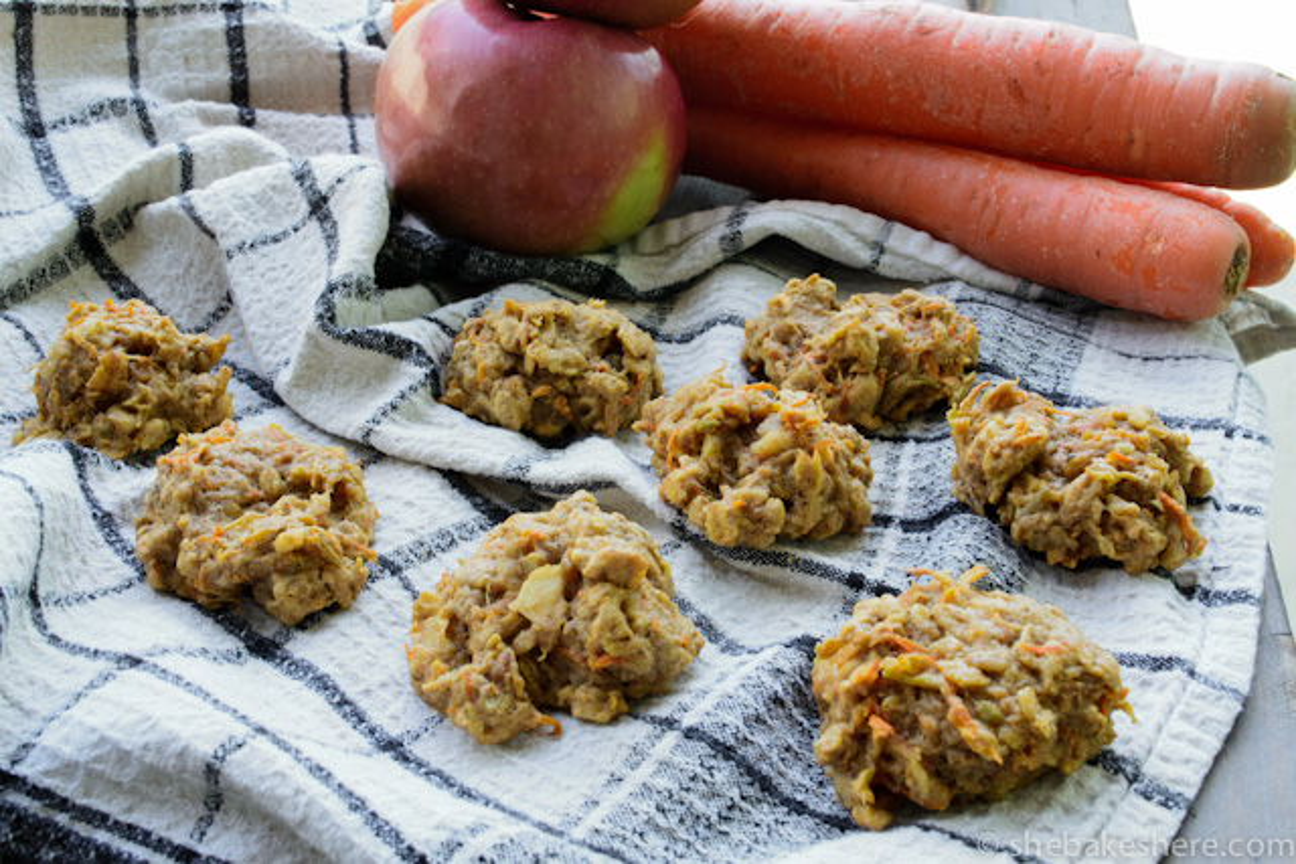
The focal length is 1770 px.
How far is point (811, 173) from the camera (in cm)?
50.4
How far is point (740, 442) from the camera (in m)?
0.381
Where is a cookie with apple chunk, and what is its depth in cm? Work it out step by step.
Location: (549, 624)
Opposite edges: (410, 674), (673, 581)
Size in the image = √((673 - 410)² + (674 - 581)²) = 279 px
Real size ≈ 5.3 cm
Depth = focal length × real size / size in the image = 1770 × 5.3 / 279 = 33.6 cm
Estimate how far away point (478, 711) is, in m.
0.325
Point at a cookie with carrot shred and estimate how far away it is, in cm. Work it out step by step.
Location: (958, 699)
Opposite edges: (821, 719), (1116, 670)
Size in the image = √((1116 - 821)² + (719 - 670)²) = 299 px
Real size ≈ 5.4 cm
Depth = focal length × real size / size in the image = 1770 × 5.4 / 299 = 32.0 cm
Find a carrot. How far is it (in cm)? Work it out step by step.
Location: (993, 211)
Opposite edges: (689, 130), (1244, 276)
Size in the image = √((1244 - 689)² + (276 - 130)²) = 574 px
Real size ≈ 15.1 cm
Depth = focal length × real size / size in the image = 1770 × 15.1 / 574 = 46.6 cm
